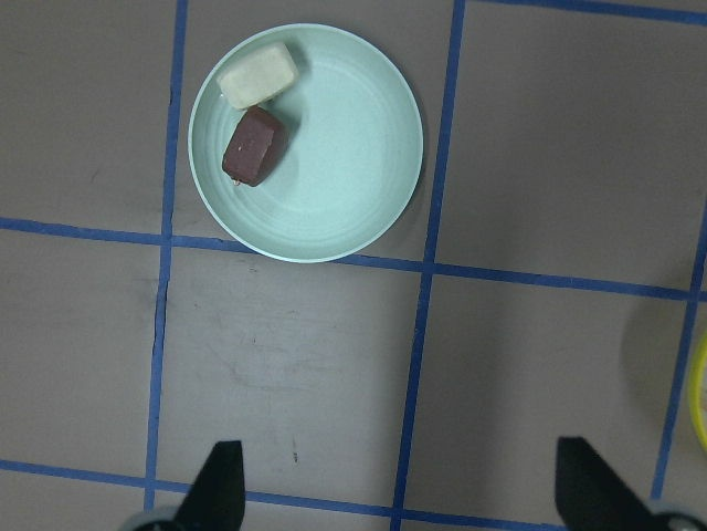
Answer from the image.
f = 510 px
Estimate the camera's range to the surface at (232, 247).
Approximately 47.3 cm.
Depth of the surface at (614, 151) from the viewer?
Approximately 45.3 cm.
distance from camera to the surface at (370, 395)?
Approximately 48.5 cm.
What distance is the surface at (108, 375) from the camera at?
Approximately 49.1 cm.
depth from camera for the surface at (692, 310)
Approximately 46.6 cm.
Q: distance between the surface at (692, 310) and the surface at (108, 375)?
Approximately 55.0 cm.
